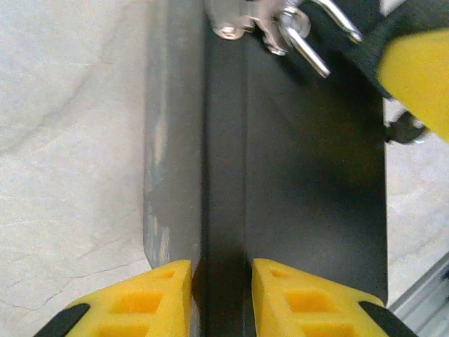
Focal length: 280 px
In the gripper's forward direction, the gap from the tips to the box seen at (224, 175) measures 13 mm.
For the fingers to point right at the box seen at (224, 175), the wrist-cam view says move up.
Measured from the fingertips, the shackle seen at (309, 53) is 85 mm away.
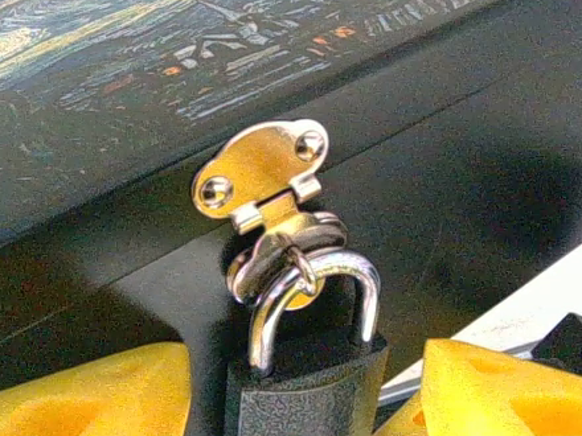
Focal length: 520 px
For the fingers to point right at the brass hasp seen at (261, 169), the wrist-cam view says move up.
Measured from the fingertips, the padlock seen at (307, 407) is 8 mm away.
